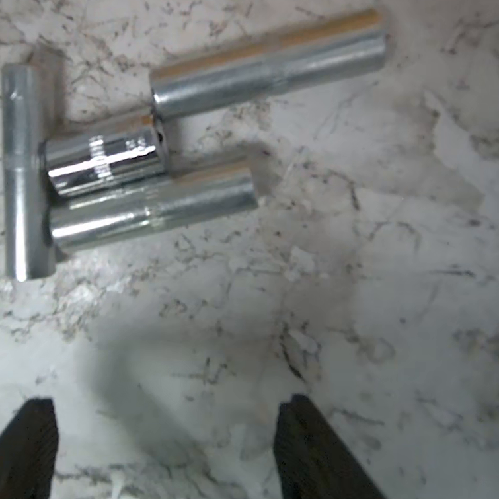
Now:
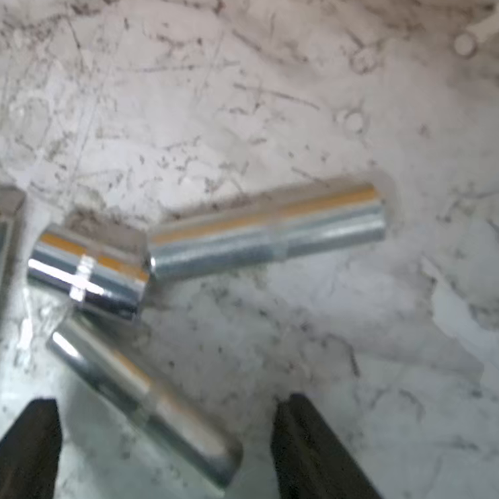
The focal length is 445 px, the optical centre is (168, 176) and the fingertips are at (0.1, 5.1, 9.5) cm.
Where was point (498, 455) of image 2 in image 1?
[493, 280]
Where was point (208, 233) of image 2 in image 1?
[210, 66]
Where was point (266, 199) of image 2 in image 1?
[268, 36]
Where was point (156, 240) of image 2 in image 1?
[160, 75]
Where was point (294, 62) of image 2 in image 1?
out of view
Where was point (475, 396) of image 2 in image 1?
[473, 225]
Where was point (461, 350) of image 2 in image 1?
[461, 181]
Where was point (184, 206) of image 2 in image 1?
[188, 50]
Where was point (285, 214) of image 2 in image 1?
[286, 44]
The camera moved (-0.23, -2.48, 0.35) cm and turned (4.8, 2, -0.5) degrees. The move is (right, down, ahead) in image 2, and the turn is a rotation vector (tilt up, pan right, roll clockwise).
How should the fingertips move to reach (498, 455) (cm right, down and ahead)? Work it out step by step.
Match in image 1: (493, 280)
Lens distortion: small, but non-square pixels can throw off triangulation
Estimated depth ≈ 9.3 cm
Right of the camera ≈ 7.0 cm
Down from the camera ≈ 5.5 cm
From the fingertips = (right, down, depth) − fingertips = (7.0, 5.5, 9.3) − (0.1, 5.1, 9.5) = (6.9, 0.4, -0.2) cm
Would closing now pinch that exact spot? no
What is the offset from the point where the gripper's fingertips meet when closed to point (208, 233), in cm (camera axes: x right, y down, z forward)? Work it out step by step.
Match in image 1: (210, 66)
Lens distortion: small, but non-square pixels can throw off triangulation
Estimated depth ≈ 9.4 cm
Right of the camera = (x − centre x) × depth / focal length = (208 − 168) × 9.4 / 445 = 0.8 cm
Down from the camera = (y − centre y) × depth / focal length = (233 − 176) × 9.4 / 445 = 1.2 cm
From the fingertips = (right, down, depth) − fingertips = (0.8, 1.2, 9.4) − (0.1, 5.1, 9.5) = (0.7, -3.9, -0.1) cm
Would closing now pinch that exact spot? no
